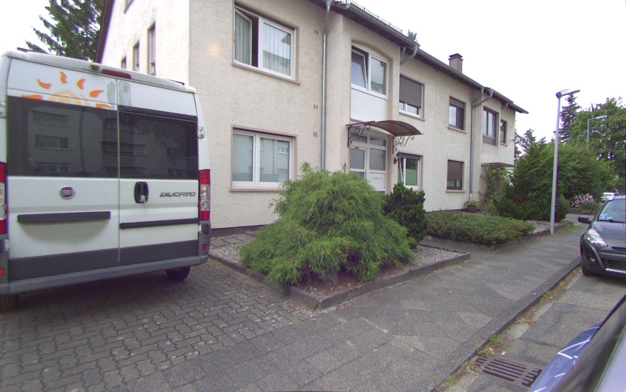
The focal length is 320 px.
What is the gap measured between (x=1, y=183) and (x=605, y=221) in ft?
28.3

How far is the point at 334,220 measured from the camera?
4.52 metres

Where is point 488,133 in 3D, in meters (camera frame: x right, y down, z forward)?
(9.20, -2.88, 16.53)

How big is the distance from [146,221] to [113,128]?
0.99m

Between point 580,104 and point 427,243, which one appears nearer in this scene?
point 427,243

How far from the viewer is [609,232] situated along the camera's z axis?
5.49 meters

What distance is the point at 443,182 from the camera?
14.2m

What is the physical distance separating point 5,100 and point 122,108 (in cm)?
89

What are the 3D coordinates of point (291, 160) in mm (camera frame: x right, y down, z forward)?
(-450, -821, 8718)

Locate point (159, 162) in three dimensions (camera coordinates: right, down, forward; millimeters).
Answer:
(-1650, -320, 3580)

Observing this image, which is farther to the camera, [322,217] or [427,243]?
[427,243]

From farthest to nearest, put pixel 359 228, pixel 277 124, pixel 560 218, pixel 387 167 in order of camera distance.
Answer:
pixel 560 218
pixel 387 167
pixel 277 124
pixel 359 228

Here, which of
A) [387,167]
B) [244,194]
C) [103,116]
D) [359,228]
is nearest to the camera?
[103,116]

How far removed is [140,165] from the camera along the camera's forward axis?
11.4 feet

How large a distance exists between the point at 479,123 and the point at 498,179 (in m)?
3.49

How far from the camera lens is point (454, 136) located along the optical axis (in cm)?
1475

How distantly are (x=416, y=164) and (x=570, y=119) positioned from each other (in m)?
38.5

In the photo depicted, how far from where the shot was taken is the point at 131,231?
11.3 ft

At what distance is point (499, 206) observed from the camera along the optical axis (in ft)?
41.5

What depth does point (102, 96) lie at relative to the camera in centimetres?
327

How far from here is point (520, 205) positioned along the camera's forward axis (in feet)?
39.0

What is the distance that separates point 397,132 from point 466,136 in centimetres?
713

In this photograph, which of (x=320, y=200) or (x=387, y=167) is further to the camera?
(x=387, y=167)
